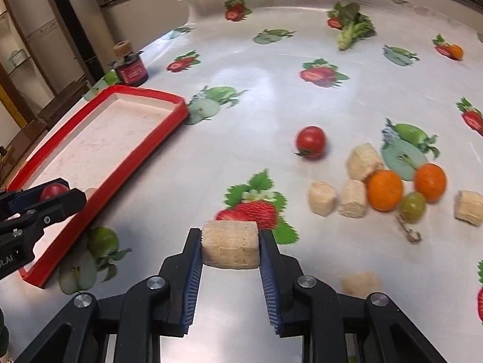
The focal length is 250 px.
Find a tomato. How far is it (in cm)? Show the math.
Pixel: (312, 140)
Opposite edges: (311, 126), (311, 159)
Size in pixels = 159 − 126 = 33 px
True size ≈ 3.2 cm
Depth = focal length × true size ÷ size in pixels = 250 × 3.2 ÷ 33 = 24.2 cm
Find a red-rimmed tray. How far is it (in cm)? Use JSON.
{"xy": [123, 123], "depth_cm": 35.0}
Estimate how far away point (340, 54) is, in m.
0.36
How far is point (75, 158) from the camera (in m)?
0.32
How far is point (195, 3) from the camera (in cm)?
56.3
